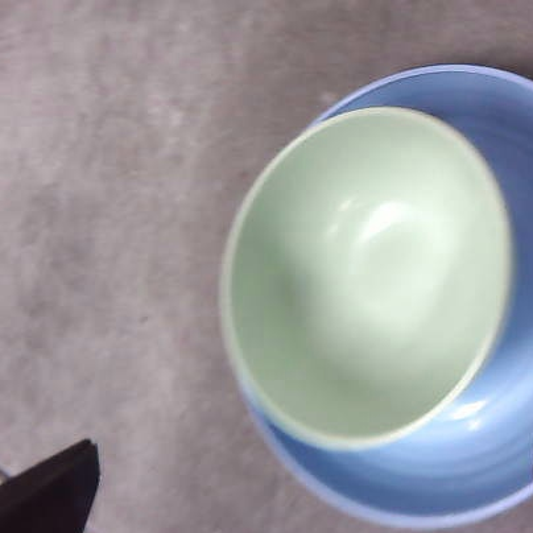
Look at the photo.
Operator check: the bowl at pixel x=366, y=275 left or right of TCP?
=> Right.
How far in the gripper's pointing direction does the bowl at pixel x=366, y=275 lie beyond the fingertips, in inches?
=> About 7.1 in.
